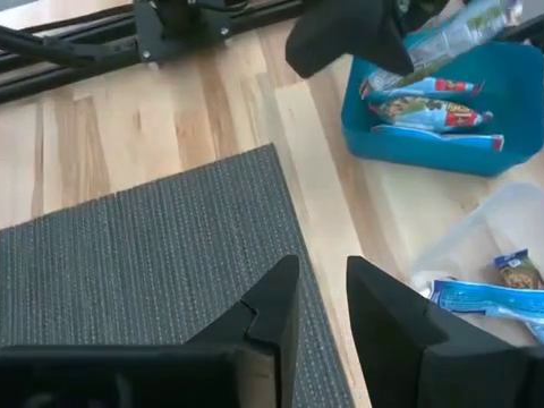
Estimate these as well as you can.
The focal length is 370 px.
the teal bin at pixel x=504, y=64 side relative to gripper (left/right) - right
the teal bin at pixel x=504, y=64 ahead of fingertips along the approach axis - 32 centimetres
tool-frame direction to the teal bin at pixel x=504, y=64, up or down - up
